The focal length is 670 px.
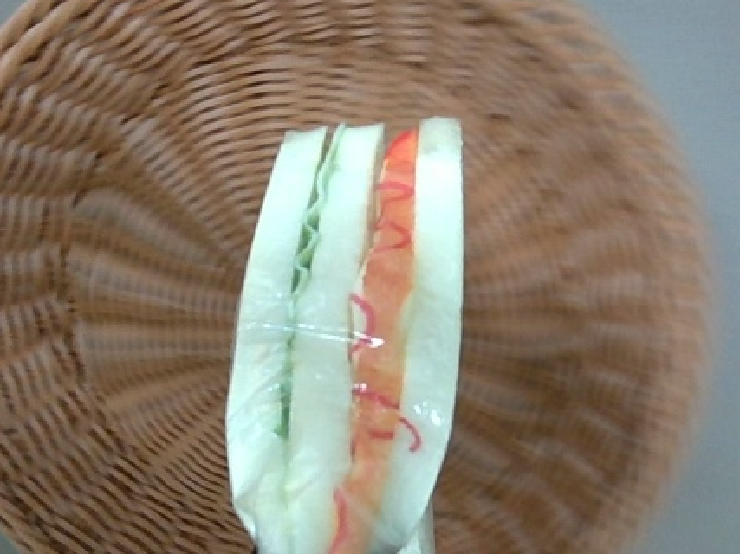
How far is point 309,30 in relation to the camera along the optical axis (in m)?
0.26

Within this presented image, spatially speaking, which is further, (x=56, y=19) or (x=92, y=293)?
(x=92, y=293)

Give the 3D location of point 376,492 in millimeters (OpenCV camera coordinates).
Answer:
(1, 41, 125)

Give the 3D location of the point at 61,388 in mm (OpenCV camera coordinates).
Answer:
(-136, 49, 296)

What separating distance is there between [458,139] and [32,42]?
16.2 centimetres

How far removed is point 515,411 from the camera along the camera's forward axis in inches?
11.05

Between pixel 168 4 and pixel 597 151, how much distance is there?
0.519 feet

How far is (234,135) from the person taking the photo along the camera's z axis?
0.908 feet

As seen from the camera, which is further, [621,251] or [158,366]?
[158,366]

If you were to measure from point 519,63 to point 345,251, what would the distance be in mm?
123

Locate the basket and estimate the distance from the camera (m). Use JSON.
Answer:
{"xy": [52, 289], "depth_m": 0.294}

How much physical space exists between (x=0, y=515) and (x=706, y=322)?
28.1cm

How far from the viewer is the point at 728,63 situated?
10.43 inches

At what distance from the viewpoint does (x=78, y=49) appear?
24.7 centimetres

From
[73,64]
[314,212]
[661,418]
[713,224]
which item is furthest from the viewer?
[713,224]

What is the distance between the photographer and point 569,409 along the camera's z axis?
0.27 m

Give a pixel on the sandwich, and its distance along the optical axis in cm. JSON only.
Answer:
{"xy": [347, 359], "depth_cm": 13.5}

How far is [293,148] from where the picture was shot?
16.5 cm

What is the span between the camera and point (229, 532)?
305mm
